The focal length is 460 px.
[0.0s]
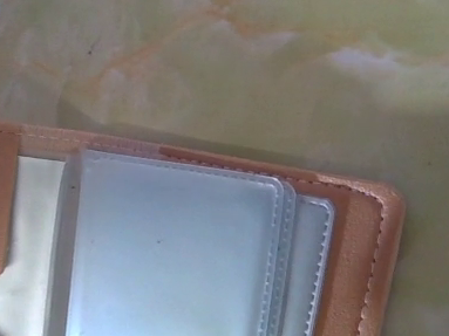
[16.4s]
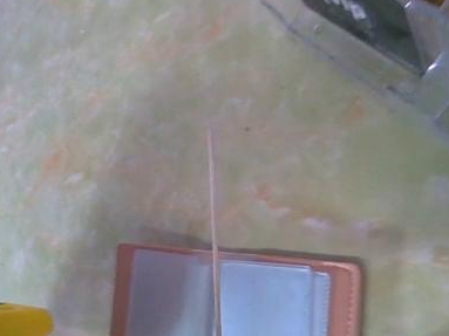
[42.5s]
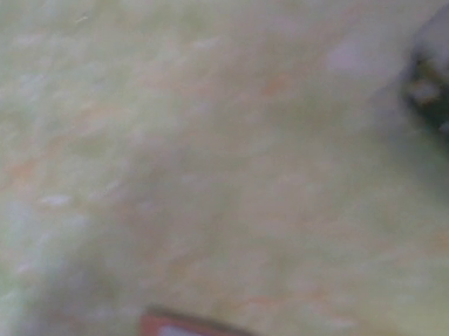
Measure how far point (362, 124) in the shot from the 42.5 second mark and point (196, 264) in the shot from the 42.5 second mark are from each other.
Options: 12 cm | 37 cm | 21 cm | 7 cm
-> 12 cm
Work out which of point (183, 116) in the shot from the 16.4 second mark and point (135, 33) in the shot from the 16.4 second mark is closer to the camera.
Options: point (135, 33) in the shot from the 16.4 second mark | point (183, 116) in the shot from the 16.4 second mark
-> point (183, 116) in the shot from the 16.4 second mark
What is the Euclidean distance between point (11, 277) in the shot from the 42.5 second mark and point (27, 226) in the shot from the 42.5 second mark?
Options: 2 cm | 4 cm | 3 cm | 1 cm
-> 4 cm
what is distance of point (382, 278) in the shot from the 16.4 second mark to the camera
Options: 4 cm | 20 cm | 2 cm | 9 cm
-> 20 cm
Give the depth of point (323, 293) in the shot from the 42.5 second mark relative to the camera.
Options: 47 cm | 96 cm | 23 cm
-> 23 cm
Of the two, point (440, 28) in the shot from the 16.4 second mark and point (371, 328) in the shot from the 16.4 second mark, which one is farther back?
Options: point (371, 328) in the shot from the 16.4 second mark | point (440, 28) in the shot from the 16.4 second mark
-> point (371, 328) in the shot from the 16.4 second mark
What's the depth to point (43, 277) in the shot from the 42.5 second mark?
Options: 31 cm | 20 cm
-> 31 cm
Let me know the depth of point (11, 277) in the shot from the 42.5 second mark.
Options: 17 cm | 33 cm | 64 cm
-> 33 cm
